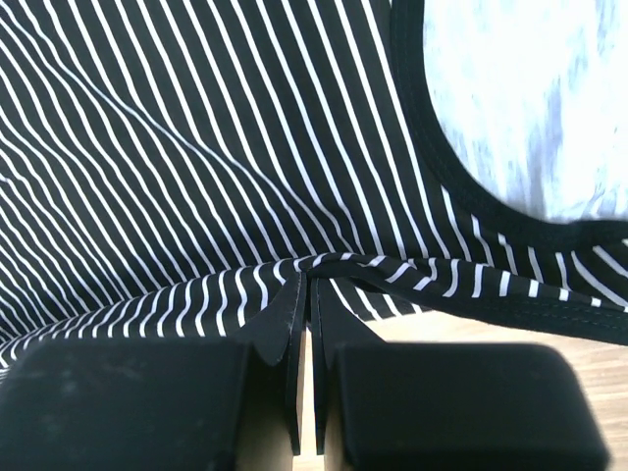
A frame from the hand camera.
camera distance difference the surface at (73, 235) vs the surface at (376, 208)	0.043 meters
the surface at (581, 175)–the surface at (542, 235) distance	0.031 meters
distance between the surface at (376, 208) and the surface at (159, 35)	0.130 meters
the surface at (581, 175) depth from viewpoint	0.164 meters
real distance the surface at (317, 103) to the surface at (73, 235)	0.170 meters
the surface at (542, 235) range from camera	0.178 meters
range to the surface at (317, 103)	0.178 meters
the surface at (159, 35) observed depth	0.176 meters
